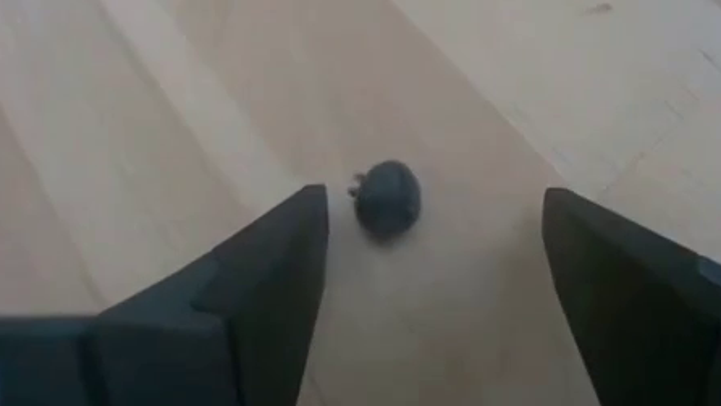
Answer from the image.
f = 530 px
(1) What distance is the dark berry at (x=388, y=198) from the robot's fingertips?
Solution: 1.3cm.
